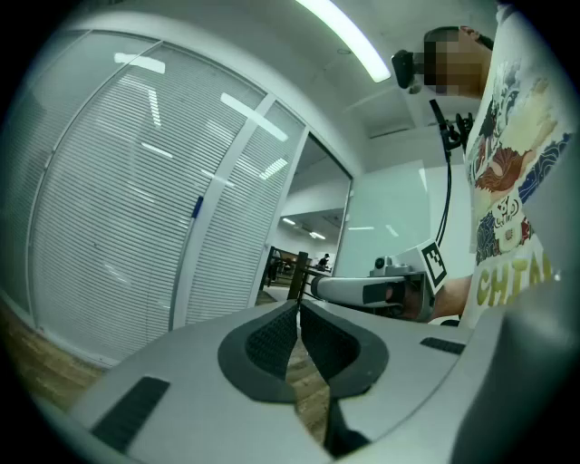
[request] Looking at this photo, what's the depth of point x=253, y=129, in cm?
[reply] About 90.2 cm.
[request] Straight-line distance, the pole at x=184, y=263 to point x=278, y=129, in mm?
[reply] 1268 mm
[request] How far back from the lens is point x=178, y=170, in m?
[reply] Looks like 0.633 m.
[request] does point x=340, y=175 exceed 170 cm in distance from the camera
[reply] Yes
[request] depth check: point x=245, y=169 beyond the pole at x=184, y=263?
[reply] Yes
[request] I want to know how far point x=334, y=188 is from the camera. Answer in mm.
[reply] It's 2658 mm away.
